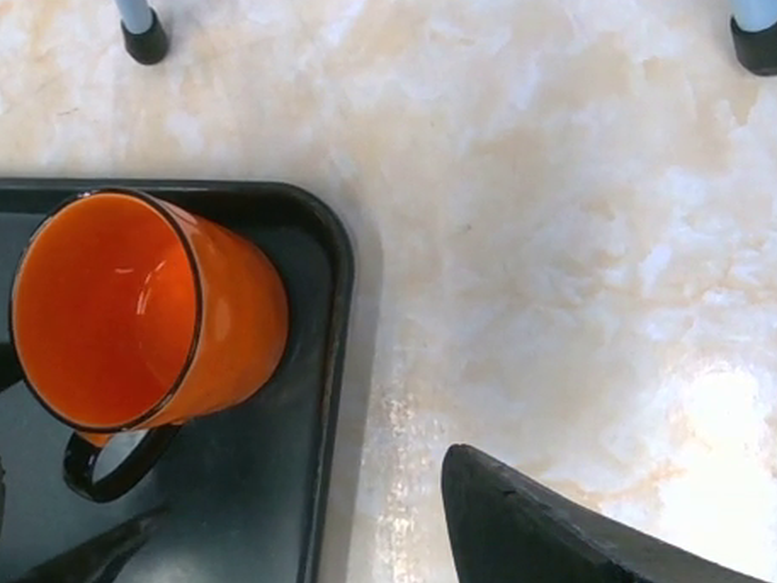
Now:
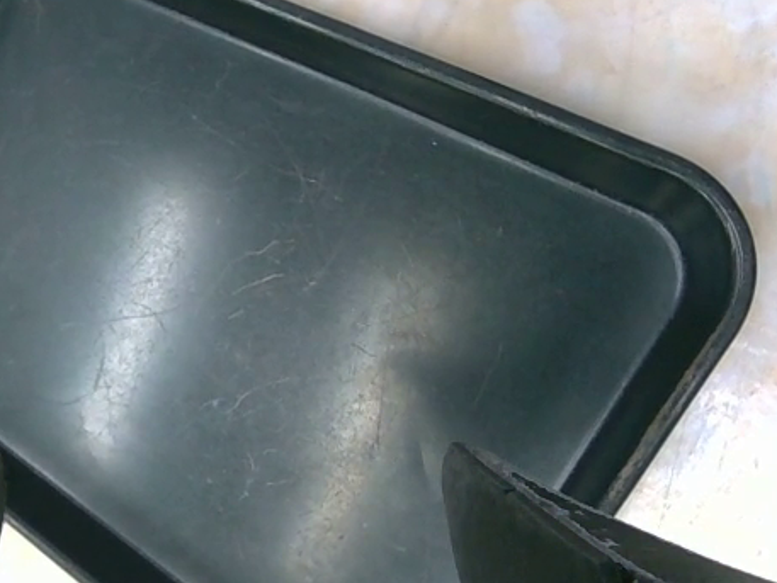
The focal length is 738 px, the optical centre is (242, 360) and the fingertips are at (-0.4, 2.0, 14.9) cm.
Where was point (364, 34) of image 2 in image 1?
[85, 180]
